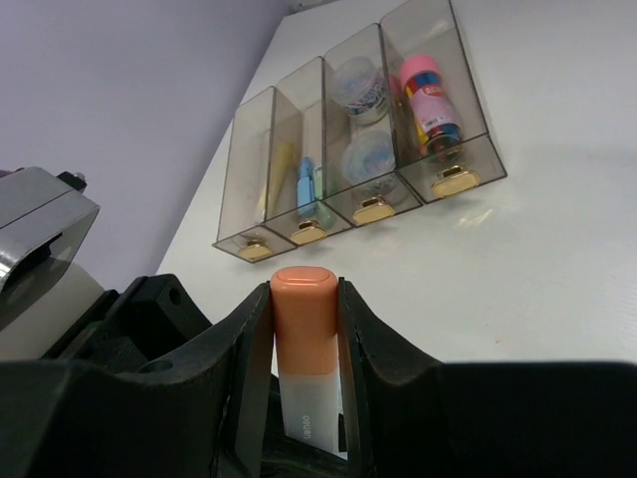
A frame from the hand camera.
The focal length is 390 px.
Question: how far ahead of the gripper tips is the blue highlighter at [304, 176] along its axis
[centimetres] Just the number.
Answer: 29.6

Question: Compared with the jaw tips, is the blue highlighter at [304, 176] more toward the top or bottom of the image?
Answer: top

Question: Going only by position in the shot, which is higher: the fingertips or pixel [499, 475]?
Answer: the fingertips

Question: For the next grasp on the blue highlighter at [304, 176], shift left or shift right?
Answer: left

